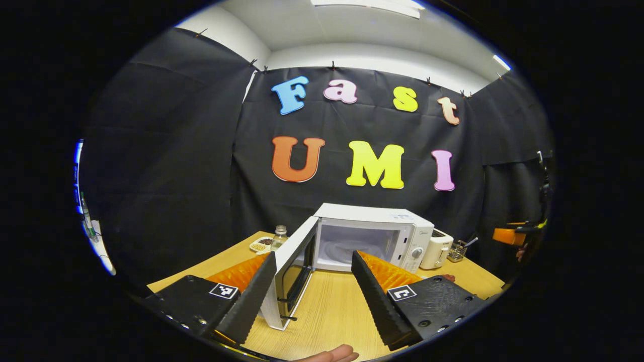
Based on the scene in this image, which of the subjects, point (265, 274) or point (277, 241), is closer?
point (265, 274)

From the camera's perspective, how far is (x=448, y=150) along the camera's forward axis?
2.531 feet

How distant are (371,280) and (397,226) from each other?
41.3 cm

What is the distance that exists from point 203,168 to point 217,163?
0.093m

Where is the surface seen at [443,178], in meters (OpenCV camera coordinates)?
(0.747, -0.032, 0.772)

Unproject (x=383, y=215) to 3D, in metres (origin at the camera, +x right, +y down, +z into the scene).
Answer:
(0.219, 0.129, 0.523)

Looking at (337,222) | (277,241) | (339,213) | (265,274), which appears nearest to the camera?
(265,274)

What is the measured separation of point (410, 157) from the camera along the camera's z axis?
2.708 feet

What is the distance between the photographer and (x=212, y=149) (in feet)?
2.375

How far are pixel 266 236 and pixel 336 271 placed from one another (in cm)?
44.5

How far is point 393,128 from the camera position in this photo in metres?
0.859

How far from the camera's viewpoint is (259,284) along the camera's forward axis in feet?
0.289

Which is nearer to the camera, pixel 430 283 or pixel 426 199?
pixel 430 283

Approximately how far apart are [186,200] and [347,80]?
1.303 metres

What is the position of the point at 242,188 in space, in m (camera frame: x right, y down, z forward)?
(-0.467, 0.033, 0.886)

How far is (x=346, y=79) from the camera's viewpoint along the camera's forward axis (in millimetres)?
891

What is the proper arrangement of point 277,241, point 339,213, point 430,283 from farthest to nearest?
point 339,213 → point 277,241 → point 430,283

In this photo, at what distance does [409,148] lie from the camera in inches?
32.63

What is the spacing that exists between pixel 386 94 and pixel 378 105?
0.131m

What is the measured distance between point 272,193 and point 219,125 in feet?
1.829

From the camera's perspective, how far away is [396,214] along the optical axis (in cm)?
55.6

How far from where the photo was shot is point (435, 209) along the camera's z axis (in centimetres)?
77.9

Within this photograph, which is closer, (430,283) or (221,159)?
(430,283)
